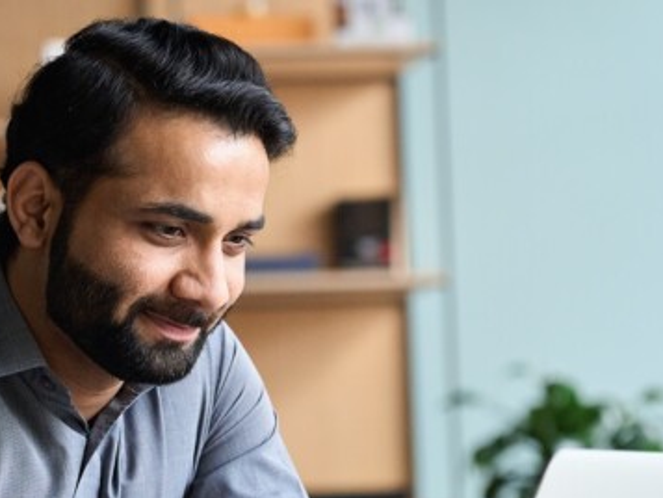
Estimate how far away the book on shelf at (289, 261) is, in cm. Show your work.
Opposite edges: (246, 263), (323, 261)
True span ≈ 19.9 cm
Span in the image = √((323 - 246)² + (263 - 261)²) = 77 px
Focal length ≈ 1940 px
Distance = focal length × true span / span in the image = 1940 × 19.9 / 77 = 501.4 cm
